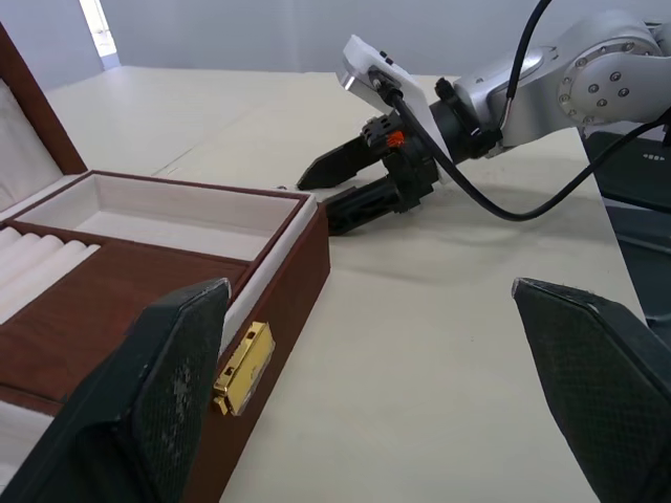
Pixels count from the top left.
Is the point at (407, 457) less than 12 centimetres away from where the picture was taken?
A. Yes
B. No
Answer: B. No
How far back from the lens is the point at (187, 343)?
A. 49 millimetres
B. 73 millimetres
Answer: B. 73 millimetres
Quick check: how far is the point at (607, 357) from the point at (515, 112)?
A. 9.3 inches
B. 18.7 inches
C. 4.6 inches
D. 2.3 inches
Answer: A. 9.3 inches
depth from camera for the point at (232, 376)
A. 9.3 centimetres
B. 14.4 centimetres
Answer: B. 14.4 centimetres
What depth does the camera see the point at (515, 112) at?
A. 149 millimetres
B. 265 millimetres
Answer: B. 265 millimetres
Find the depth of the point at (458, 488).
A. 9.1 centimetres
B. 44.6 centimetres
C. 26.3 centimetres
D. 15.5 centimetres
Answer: D. 15.5 centimetres
